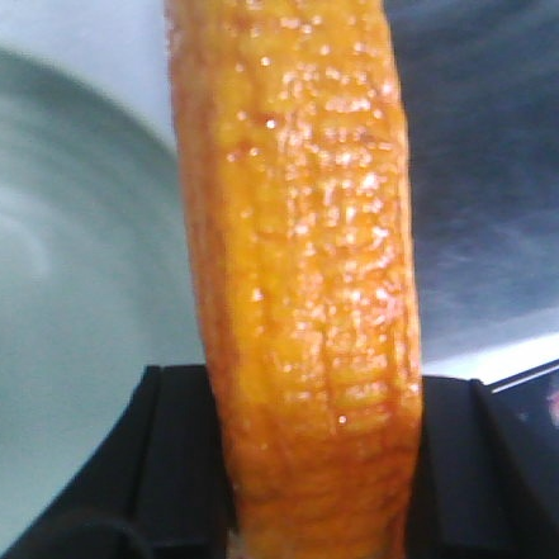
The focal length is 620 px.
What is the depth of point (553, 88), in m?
0.207
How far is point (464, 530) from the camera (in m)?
0.082
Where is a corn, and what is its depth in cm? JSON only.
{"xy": [292, 121], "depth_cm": 8.7}
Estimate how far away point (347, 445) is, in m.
0.092
